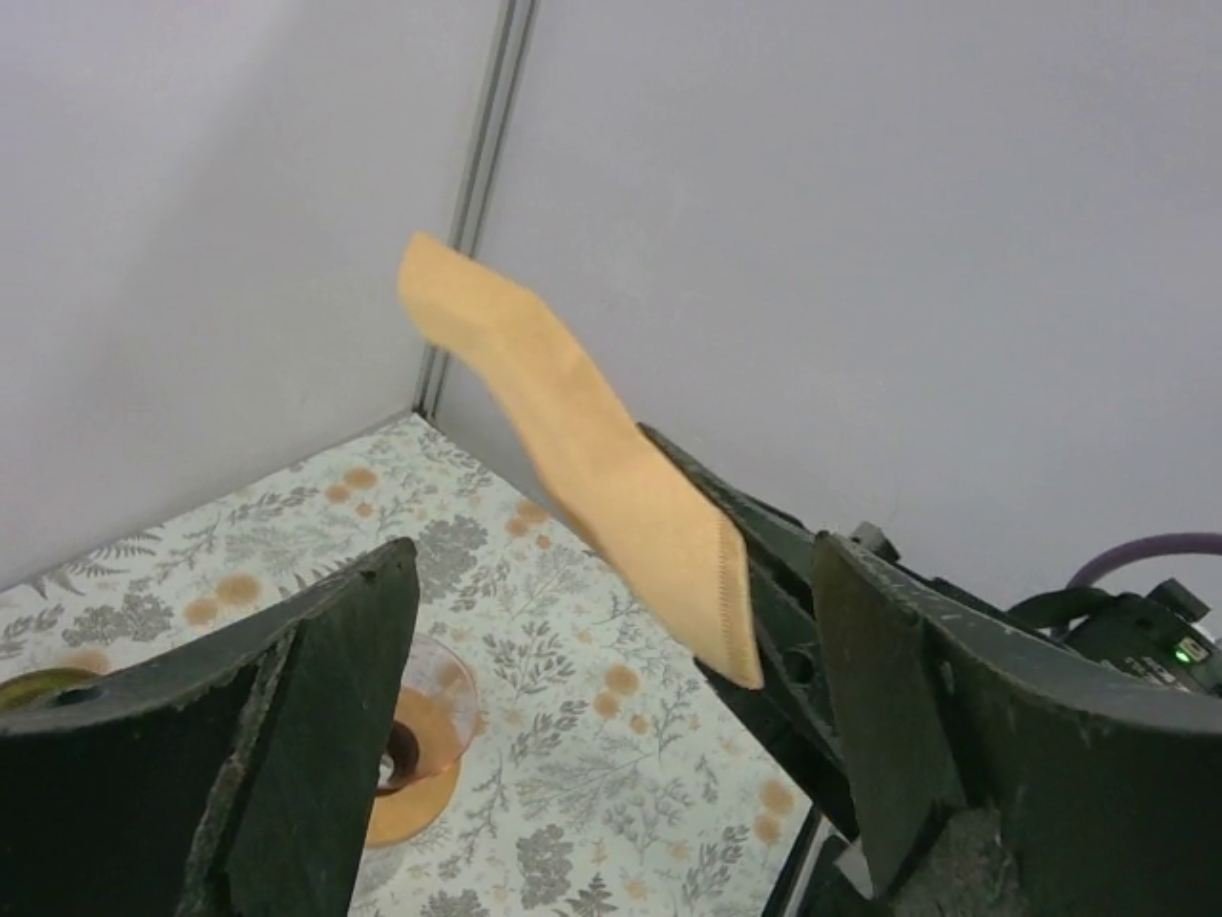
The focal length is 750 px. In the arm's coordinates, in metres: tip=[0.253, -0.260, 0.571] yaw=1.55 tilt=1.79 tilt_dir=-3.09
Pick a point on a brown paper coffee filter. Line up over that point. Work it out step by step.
Brown paper coffee filter: pixel (613, 478)
Where the gripper would land: below the image
Offset right in the image ~ 0.000 m
Offset up in the image ~ 0.026 m
Image right, in the arm's axes = (cos(yaw), sin(yaw)) = (cos(1.55), sin(1.55)) = (0.021, 1.000)
Image up, in the arm's axes = (-sin(yaw), cos(yaw)) = (-1.000, 0.021)
Move = offset right * image right + offset up * image up = 0.000 * (0.021, 1.000) + 0.026 * (-1.000, 0.021) = (-0.026, 0.001) m
Target = tip + move = (0.253, -0.260) + (-0.026, 0.001) = (0.227, -0.259) m
Distance to move = sqrt((-0.026)**2 + 0.001**2) = 0.026 m
Lined up before the move (within 0.02 m)? 0.026 >= 0.02, so no
